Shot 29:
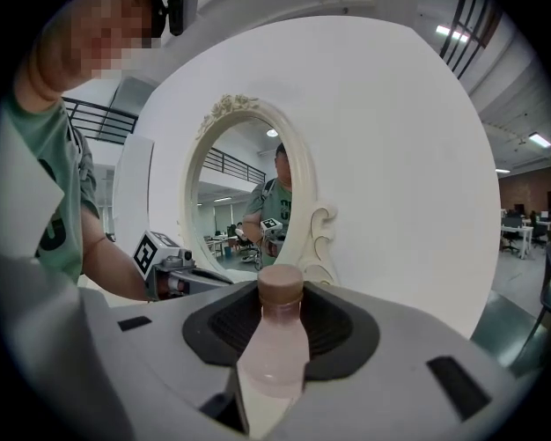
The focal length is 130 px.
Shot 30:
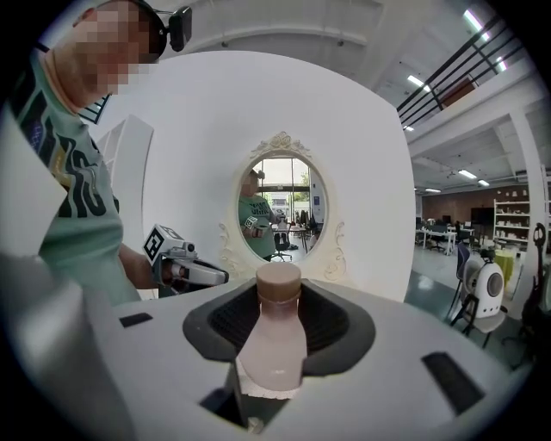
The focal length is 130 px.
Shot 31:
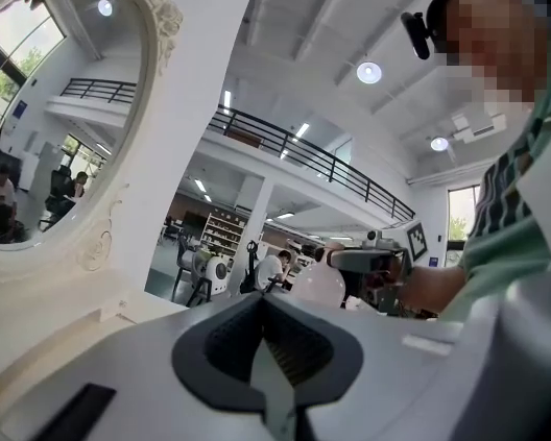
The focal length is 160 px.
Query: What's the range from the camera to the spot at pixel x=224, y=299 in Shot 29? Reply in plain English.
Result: Close to 71 millimetres.
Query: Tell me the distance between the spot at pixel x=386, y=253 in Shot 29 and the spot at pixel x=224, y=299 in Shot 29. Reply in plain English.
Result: I get 312 millimetres.
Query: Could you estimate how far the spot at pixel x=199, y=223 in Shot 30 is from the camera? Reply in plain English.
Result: It's about 652 millimetres away.
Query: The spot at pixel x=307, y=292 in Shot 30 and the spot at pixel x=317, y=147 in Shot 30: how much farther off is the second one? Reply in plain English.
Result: 504 millimetres, approximately.
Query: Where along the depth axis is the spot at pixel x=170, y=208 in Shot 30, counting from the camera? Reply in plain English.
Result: I'd estimate 673 millimetres.
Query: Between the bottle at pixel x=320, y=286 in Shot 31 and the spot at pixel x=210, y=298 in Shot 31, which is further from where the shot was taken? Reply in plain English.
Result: I think the spot at pixel x=210, y=298 in Shot 31.
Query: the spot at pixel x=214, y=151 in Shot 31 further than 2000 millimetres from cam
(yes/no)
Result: yes
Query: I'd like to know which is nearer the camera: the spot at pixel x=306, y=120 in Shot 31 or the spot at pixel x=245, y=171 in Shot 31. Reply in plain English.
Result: It looks like the spot at pixel x=245, y=171 in Shot 31 is nearer.
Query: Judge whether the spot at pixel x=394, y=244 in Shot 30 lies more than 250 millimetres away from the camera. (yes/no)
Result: yes
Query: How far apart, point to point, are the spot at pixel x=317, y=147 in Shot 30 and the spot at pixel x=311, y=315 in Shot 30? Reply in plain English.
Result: Somewhere around 683 millimetres.
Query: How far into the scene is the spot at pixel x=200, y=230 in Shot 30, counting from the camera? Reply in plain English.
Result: Around 654 millimetres.
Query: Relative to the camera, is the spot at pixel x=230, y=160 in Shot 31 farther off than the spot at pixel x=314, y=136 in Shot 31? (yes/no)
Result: no
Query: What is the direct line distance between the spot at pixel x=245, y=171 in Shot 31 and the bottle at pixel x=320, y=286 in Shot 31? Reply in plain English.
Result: Around 3120 millimetres, point to point.
